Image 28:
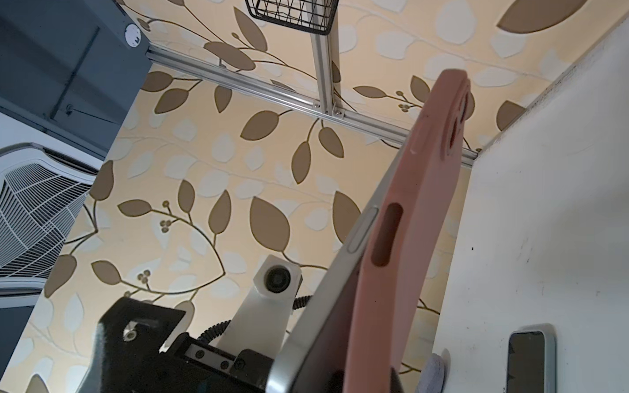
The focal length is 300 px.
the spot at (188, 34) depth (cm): 82.2
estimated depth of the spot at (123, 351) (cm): 18.7
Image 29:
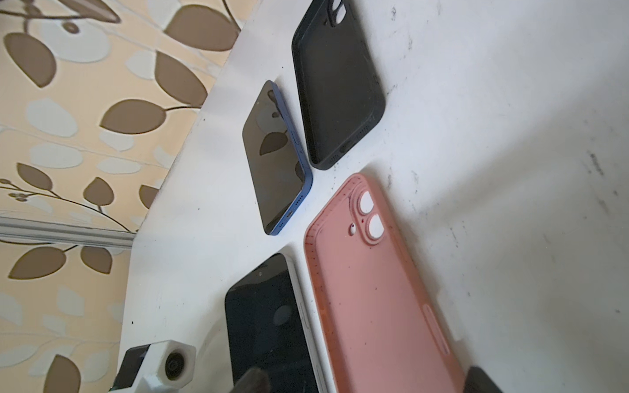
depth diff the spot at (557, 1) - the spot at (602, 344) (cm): 3.7
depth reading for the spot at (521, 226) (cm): 11.0
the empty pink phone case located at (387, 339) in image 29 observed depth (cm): 15.0
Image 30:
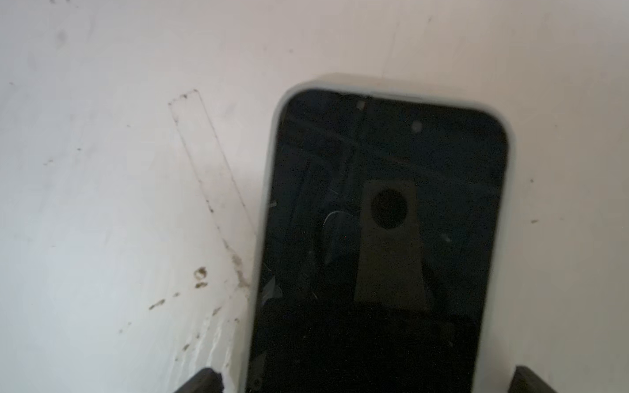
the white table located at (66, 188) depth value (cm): 12.1
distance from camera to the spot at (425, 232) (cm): 8.8
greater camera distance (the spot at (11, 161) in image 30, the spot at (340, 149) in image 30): spot at (11, 161) in image 30
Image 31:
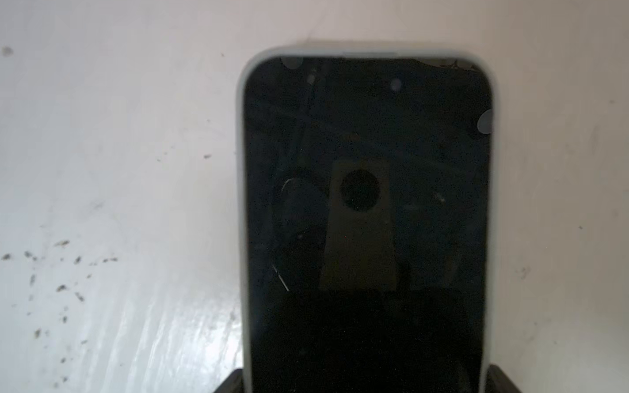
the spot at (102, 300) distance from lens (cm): 10.3
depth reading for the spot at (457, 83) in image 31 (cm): 8.8
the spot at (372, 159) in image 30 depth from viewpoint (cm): 9.1
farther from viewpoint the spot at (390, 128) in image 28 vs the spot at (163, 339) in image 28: spot at (390, 128) in image 28
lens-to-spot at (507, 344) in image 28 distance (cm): 35.0
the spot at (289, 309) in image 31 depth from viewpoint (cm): 9.3
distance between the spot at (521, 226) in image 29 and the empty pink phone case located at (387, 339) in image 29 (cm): 8.6
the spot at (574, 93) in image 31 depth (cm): 8.4
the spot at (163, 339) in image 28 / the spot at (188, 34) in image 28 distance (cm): 78.6
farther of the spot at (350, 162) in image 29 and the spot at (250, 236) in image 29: spot at (250, 236) in image 29
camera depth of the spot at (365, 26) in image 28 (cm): 54.3
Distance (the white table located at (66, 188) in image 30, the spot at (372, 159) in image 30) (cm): 10.8
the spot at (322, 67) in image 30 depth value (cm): 10.3
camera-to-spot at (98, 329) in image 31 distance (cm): 10.4
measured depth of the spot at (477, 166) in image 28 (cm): 68.4
